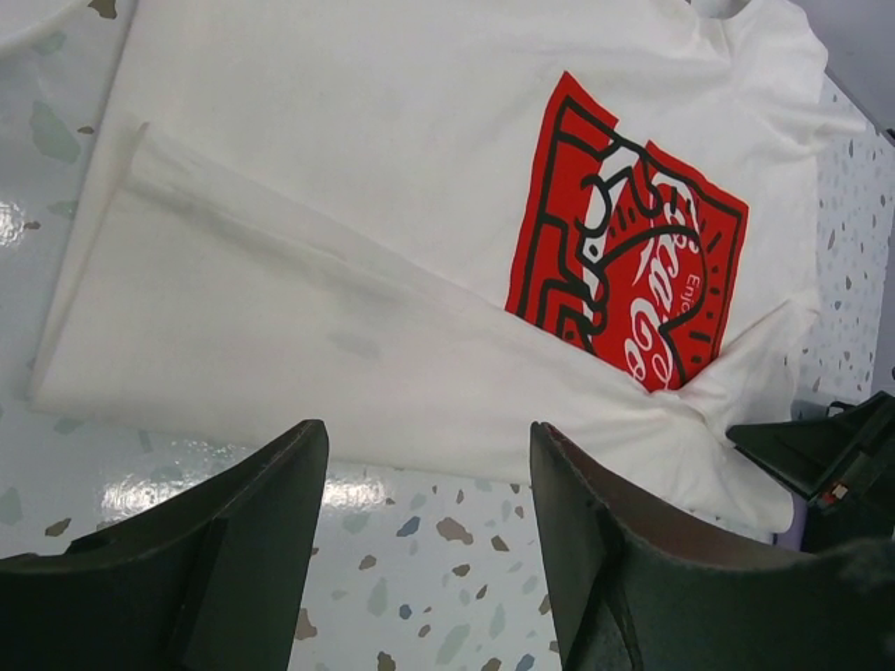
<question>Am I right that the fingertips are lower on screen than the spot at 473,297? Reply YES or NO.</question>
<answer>YES</answer>
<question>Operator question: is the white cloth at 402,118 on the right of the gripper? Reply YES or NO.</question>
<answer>NO</answer>
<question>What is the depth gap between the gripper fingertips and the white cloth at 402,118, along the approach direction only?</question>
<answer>7.8in</answer>
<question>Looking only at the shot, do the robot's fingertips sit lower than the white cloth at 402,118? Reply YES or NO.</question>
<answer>YES</answer>
